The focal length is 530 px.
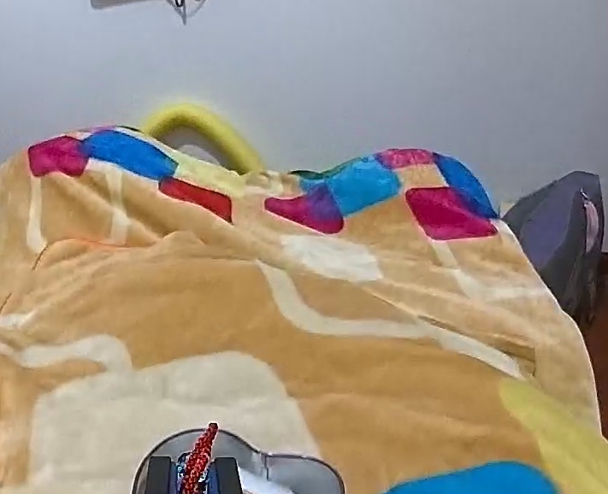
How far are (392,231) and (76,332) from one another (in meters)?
0.46

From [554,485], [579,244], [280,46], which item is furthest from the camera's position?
[280,46]

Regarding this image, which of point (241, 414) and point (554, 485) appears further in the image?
point (241, 414)

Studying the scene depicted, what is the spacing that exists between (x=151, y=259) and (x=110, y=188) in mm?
268

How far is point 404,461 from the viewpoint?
10.53 inches

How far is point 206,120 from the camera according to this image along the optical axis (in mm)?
1463

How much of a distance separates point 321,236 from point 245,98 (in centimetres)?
87.6

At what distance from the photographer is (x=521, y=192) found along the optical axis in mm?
1566

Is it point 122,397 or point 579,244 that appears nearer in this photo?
point 122,397

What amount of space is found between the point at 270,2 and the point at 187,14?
0.755 feet

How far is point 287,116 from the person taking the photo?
1.49 meters

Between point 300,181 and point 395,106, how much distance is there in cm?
72.7

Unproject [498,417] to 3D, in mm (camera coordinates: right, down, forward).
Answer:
(122, 95, 293)

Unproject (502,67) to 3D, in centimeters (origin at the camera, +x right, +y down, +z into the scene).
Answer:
(59.0, -52.7, 139.9)

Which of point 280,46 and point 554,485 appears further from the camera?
point 280,46

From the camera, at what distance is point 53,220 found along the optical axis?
0.63 m

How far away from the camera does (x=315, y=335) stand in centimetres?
36.6

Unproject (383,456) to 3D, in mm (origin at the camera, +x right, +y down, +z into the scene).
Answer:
(47, 111, 271)

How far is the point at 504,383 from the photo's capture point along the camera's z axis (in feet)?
1.09

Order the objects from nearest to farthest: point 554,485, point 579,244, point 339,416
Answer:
1. point 554,485
2. point 339,416
3. point 579,244

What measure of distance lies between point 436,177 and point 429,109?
78.4 centimetres

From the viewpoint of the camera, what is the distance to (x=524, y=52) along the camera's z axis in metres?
1.37

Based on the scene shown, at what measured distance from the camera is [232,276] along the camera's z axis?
0.41 m
